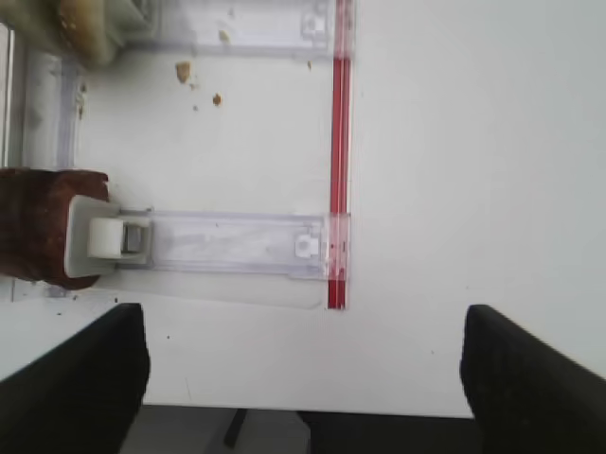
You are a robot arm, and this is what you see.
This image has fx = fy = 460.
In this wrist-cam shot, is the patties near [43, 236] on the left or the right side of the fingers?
Left
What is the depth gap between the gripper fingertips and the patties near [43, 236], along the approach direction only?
95 mm
